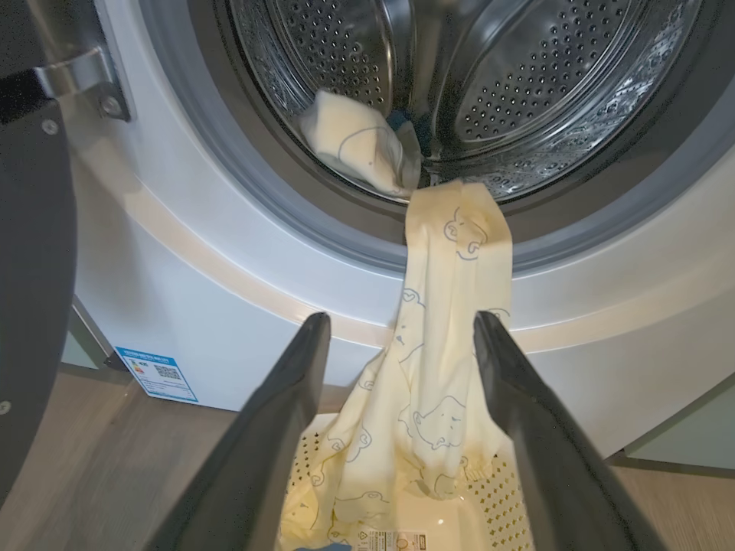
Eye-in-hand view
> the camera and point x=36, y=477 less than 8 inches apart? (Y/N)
N
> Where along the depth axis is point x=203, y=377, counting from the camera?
Roughly 17.3 inches
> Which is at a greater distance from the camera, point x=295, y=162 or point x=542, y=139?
Point x=542, y=139
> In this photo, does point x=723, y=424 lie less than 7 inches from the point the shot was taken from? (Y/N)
N
